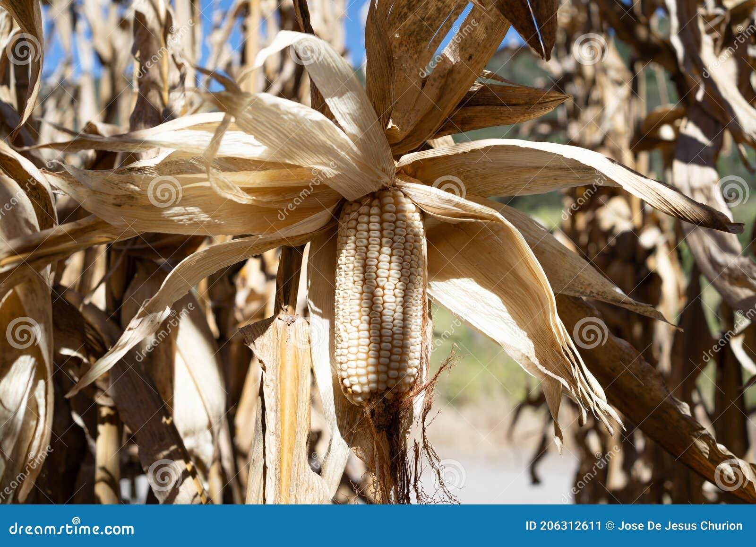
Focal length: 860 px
> Counting whichever dimension is longest, which is bigger, the papery husk at (548,175) or the corn cob? Answer in a sentence.
It's the papery husk.
